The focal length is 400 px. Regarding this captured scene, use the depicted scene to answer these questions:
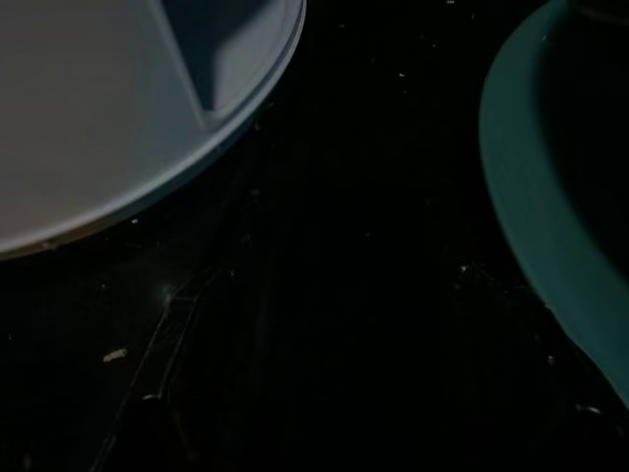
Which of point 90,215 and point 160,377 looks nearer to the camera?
point 160,377

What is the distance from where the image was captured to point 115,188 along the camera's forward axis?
0.356ft

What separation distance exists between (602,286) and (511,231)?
0.085ft

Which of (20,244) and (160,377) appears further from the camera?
(20,244)

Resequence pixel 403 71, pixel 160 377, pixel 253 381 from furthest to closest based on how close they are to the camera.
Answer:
pixel 403 71
pixel 253 381
pixel 160 377

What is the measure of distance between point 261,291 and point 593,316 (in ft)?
0.276

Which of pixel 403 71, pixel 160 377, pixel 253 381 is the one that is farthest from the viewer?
pixel 403 71

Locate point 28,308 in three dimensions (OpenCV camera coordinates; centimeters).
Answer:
(-7.9, 2.0, 10.8)

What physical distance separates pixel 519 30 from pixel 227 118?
0.125 m

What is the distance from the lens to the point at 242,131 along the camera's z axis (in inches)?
5.03

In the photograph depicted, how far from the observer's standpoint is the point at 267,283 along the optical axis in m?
0.107

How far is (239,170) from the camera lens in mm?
133

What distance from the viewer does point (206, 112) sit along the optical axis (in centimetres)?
11.9

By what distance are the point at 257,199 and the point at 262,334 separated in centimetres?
3.9

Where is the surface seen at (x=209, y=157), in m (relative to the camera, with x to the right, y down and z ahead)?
(-0.033, -0.023, 0.121)

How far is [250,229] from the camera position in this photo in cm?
11.3

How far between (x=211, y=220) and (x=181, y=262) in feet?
0.054

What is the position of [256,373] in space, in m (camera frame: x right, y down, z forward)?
(-0.015, 0.033, 0.096)

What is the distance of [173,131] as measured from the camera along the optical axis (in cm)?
11.2

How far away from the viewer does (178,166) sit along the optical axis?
0.116 meters

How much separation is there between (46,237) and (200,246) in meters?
0.039

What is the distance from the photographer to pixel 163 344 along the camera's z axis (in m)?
0.069
